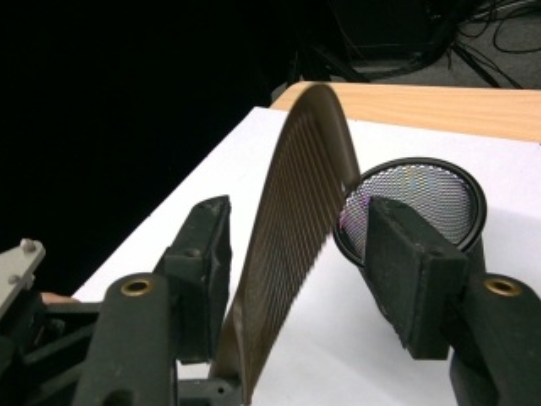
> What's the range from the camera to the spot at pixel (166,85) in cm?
125.3
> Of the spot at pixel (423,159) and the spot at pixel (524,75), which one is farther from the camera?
spot at pixel (524,75)
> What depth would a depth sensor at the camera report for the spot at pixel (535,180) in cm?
30.4
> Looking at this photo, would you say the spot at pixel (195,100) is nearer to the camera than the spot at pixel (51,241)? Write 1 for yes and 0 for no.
0
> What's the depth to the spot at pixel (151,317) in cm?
6.1
